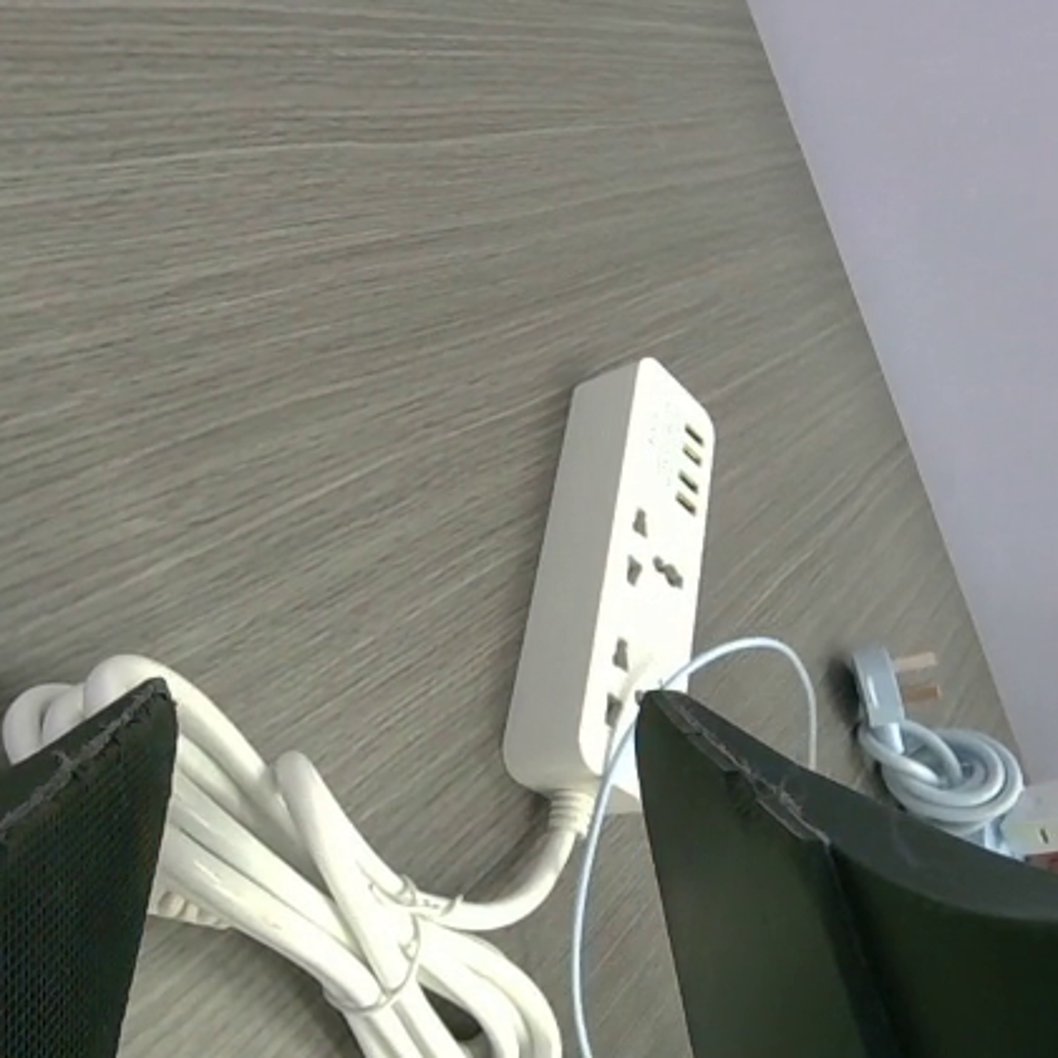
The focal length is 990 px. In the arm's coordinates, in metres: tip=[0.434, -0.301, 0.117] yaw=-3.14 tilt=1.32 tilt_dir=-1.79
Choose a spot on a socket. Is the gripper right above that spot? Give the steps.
Socket: pixel (610, 631)
Going straight down, the gripper lands at: (193, 766)
Gap right in the picture ≈ 0.139 m
Gap up in the picture ≈ 0.059 m
Picture right, in the arm's axes = (cos(yaw), sin(yaw)) = (cos(-3.14), sin(-3.14)) = (-1.000, -0.002)
Picture up, in the arm's axes = (-sin(yaw), cos(yaw)) = (0.002, -1.000)
Move = gap right × picture right + gap up × picture up = 0.139 × (-1.000, -0.002) + 0.059 × (0.002, -1.000) = (-0.139, -0.059) m
New position = tip + move = (0.434, -0.301) + (-0.139, -0.059) = (0.295, -0.360) m
Length of the move = √((-0.139)² + (-0.059)²) = 0.151 m
Lined up (within 0.02 m)? 0.151 ≥ 0.02, so no
